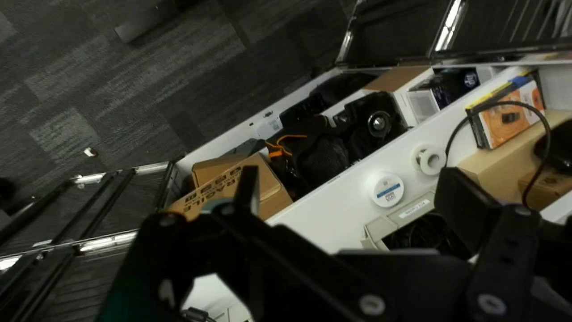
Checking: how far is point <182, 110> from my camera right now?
It's about 152.9 cm away.
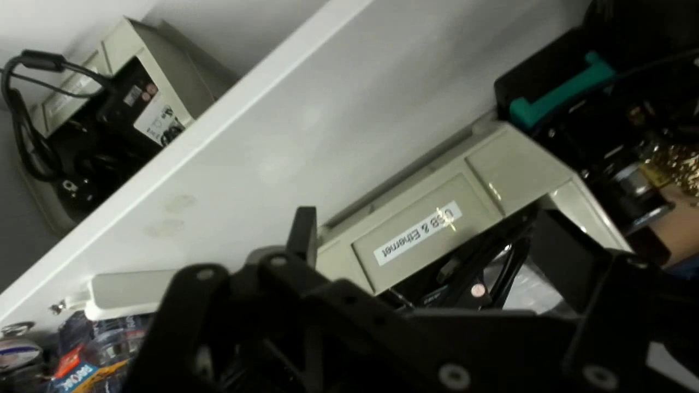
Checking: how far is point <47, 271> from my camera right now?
It's about 25.5 cm away.
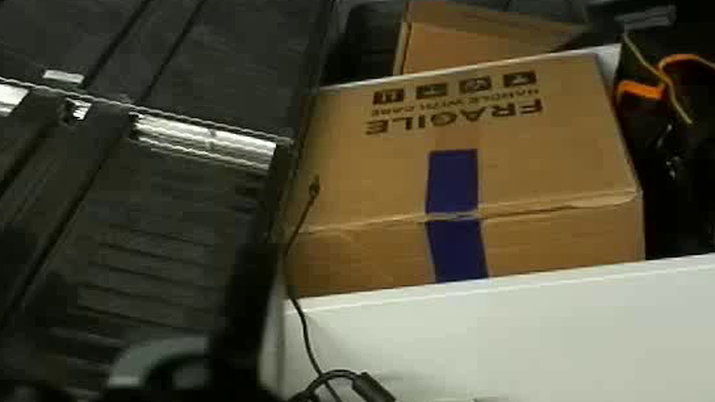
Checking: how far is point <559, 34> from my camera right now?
It's about 126.5 cm away.
